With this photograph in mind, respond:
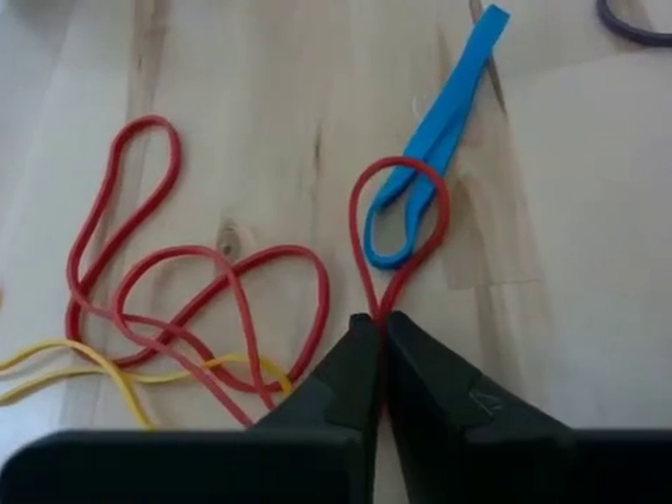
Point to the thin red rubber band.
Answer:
(240,303)

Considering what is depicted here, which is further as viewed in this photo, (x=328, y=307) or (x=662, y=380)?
(x=328, y=307)

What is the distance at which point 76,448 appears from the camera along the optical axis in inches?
1.38

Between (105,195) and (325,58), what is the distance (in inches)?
3.48

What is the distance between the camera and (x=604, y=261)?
106 millimetres

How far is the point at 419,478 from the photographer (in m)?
0.076

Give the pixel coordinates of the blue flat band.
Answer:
(429,154)

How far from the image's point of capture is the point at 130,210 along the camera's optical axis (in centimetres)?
15.0

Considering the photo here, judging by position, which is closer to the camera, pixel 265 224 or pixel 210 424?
pixel 210 424

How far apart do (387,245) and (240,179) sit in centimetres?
5.3

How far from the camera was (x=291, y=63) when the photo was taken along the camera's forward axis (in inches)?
6.24

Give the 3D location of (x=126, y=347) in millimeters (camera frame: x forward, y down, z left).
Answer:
(130, 27, 60)

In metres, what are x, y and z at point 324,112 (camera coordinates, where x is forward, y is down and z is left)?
(0.146, -0.045, 0.004)

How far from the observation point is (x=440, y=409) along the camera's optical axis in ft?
0.211

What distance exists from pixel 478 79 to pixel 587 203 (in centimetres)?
4.8

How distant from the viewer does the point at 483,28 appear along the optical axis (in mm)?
131

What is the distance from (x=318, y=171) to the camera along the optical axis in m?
0.137

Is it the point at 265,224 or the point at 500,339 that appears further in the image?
the point at 265,224

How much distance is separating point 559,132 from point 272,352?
0.097 meters
